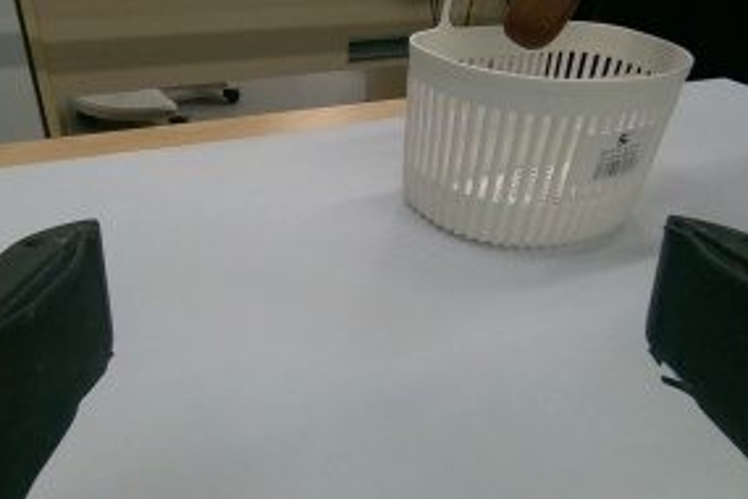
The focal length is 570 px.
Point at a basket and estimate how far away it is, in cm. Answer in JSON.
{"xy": [536, 122], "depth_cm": 27.9}
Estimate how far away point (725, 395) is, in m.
0.079
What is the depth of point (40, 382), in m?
0.070
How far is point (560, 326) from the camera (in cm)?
26.4
